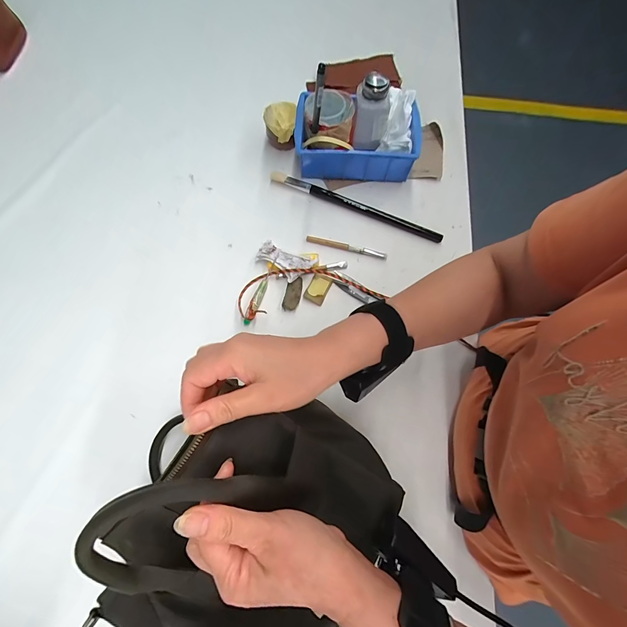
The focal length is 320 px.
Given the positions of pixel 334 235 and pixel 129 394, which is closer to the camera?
pixel 129 394

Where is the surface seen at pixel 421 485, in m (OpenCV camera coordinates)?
(0.138, 0.219, 0.406)

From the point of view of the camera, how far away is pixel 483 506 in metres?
0.33

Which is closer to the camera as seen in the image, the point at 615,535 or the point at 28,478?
the point at 615,535

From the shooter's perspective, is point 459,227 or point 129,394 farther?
point 459,227

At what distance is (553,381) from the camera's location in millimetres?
213

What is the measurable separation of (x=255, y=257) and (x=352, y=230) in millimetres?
160

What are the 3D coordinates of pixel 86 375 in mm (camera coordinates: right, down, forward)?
(-326, 89, 469)

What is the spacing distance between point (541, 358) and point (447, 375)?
22.9 centimetres

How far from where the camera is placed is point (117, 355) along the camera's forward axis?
0.48 metres

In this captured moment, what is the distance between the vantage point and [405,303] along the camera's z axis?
0.29 m

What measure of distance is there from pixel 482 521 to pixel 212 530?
277mm

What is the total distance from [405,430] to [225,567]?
287mm

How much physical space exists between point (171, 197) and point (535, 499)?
0.60 meters

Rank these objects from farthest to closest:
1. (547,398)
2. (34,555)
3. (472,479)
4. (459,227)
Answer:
1. (459,227)
2. (34,555)
3. (472,479)
4. (547,398)

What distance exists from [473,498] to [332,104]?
0.60 m

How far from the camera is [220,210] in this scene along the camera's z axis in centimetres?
54.0

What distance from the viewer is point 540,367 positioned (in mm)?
228

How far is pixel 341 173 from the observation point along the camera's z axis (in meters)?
0.55

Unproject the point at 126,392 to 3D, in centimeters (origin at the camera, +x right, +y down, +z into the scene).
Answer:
(-26.1, 11.0, 45.3)

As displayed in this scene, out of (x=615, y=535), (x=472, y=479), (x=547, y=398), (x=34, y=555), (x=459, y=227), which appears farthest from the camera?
(x=459, y=227)

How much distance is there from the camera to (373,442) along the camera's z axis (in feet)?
1.40

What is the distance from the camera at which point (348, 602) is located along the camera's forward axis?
0.20 meters
